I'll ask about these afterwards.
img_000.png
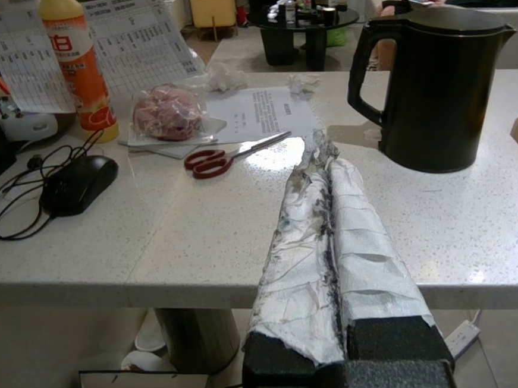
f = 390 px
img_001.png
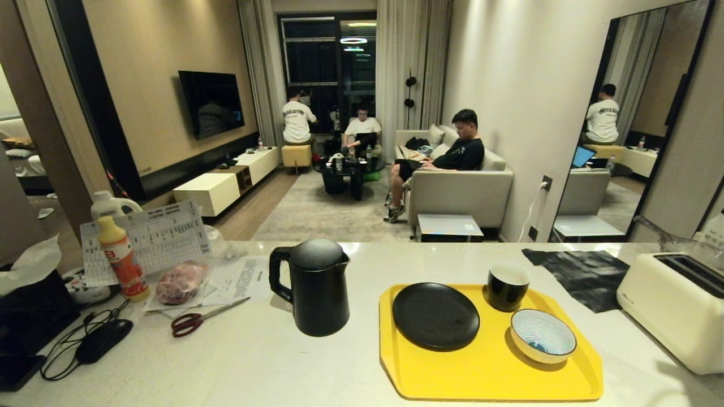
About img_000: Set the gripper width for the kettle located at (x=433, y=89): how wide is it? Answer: 7.1 inches
